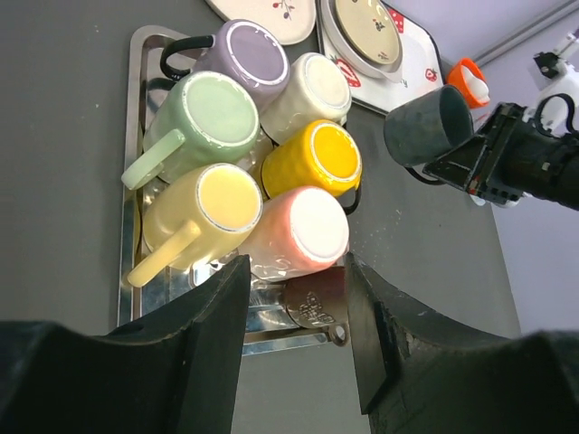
(1) If a finger tracing straight across the picture must touch the dark grey mug at column 427, row 127 before the pink mug at column 298, row 239, does it start from the right or left?
Solution: right
(2) After mirroring the image left-to-right, would the yellow mug at column 320, row 157 sit to the left or right of the dark grey mug at column 427, row 127?
Solution: right
(3) With a dark bar growing down from the image's top, would the dark grey mug at column 427, row 127 stay uncovered longer than the pink mug at column 298, row 239?
Solution: no
(4) Suppose the wrist-camera picture is spun 180 degrees. Of the pink mug at column 298, row 239 or the yellow mug at column 320, row 157, which ends up closer to the image's top?
Solution: the pink mug
